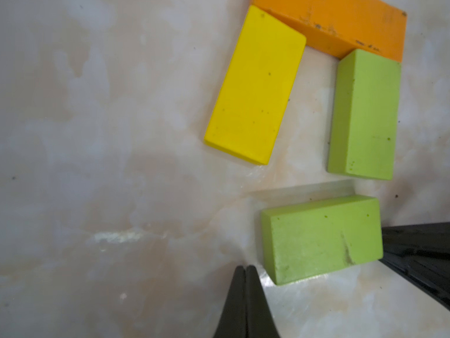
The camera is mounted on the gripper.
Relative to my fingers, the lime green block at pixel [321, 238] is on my right.
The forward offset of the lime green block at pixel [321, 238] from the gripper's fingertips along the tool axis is 0.6 cm.
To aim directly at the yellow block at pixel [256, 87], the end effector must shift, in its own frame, up.
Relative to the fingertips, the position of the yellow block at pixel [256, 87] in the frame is higher.
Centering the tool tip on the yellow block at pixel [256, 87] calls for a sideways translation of 0.4 cm right.
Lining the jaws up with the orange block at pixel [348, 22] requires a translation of 5.1 cm right and 10.4 cm up.
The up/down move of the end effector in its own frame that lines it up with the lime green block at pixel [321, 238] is 1.7 cm up.
